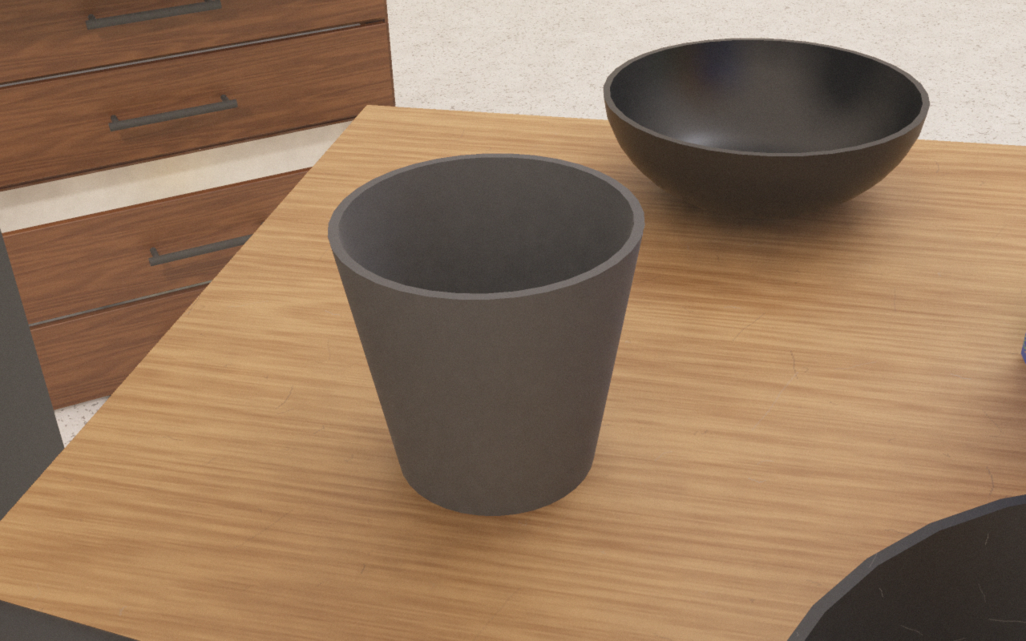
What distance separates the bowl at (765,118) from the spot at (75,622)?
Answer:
16.7 inches
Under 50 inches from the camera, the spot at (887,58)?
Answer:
no
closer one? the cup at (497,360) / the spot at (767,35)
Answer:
the cup at (497,360)
